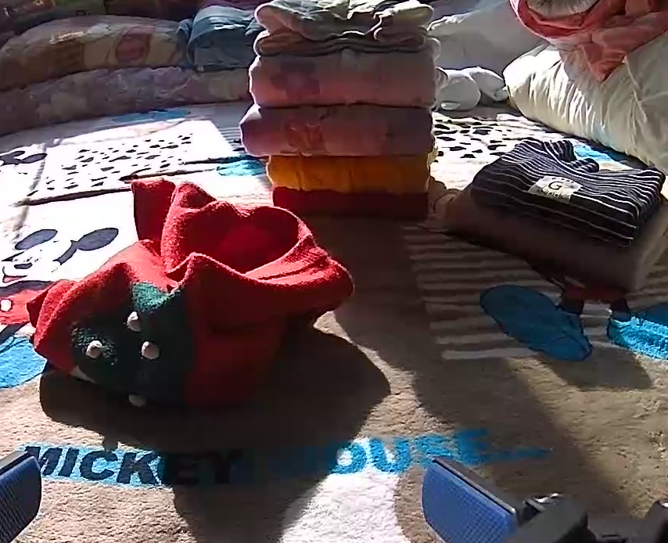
For the point at x=369, y=176 and the point at x=163, y=371, whose distance to the camera is larger?
The point at x=369, y=176.

From this vantage point, how far off is the point at x=16, y=174?
1052 millimeters.

Identify the one closer to the camera: the point at x=28, y=281 or the point at x=349, y=541.
The point at x=349, y=541.

